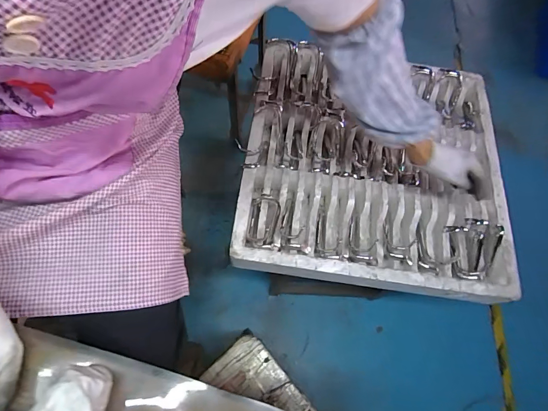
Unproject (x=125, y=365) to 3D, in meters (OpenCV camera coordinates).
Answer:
(-0.150, 0.161, 0.353)

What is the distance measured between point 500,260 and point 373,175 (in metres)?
0.291

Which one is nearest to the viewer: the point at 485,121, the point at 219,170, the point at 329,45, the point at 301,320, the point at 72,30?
the point at 72,30

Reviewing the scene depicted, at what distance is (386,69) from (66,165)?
441 millimetres

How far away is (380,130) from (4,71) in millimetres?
467

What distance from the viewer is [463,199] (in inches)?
28.28

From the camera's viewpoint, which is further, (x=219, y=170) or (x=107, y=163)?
(x=219, y=170)

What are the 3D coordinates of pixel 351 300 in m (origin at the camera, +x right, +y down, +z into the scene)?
(0.265, 0.325, 1.208)

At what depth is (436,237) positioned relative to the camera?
0.723 m

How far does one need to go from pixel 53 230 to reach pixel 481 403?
1.395 m

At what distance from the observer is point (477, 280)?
68.8 cm

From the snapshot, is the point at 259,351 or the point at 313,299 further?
the point at 313,299

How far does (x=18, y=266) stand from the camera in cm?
43.5

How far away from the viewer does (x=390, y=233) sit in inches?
27.92

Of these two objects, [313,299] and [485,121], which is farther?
[313,299]

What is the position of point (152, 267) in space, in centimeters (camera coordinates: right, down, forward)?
(-16.8, 8.4, 47.7)

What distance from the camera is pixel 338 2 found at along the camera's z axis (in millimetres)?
325

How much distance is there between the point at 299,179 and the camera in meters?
0.710

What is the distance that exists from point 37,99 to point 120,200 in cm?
20.2

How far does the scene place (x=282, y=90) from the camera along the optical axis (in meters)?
0.841

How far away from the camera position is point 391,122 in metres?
0.530

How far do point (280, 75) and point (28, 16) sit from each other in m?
0.711

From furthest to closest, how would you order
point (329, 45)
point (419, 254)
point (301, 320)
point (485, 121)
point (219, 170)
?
1. point (219, 170)
2. point (301, 320)
3. point (485, 121)
4. point (419, 254)
5. point (329, 45)
